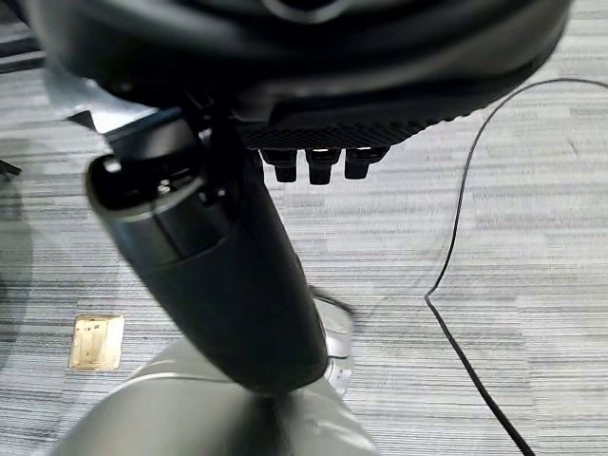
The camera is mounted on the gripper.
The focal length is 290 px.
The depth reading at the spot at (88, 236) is 764 mm.
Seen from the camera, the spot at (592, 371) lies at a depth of 567 mm.
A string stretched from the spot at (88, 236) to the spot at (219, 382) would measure 814 mm.
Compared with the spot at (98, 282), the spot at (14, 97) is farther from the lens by 226 mm.
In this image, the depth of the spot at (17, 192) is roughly 833 mm.
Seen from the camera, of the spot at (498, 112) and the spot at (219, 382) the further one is the spot at (498, 112).
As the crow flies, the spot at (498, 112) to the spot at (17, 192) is 1336 mm.
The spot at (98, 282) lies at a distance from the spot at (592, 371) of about 1123 mm.
